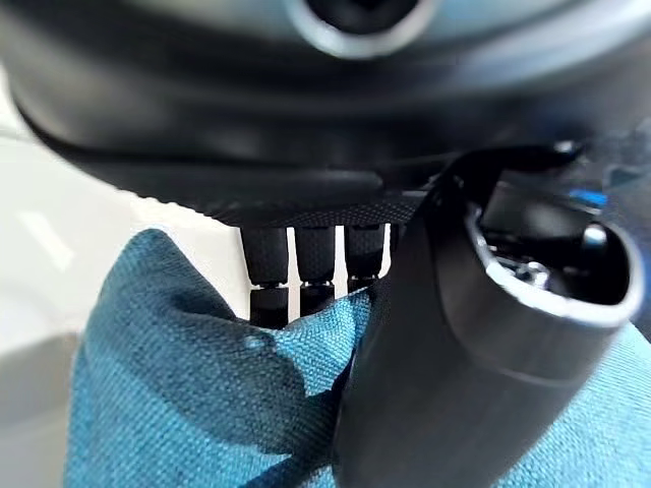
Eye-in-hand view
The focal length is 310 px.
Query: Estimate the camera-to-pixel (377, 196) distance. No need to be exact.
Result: around 7cm
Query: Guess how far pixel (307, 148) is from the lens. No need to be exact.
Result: around 6cm
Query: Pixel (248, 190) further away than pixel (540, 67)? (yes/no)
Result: yes
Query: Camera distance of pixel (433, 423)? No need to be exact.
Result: around 8cm
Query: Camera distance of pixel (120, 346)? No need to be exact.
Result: around 10cm
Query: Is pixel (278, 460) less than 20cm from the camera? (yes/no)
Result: yes
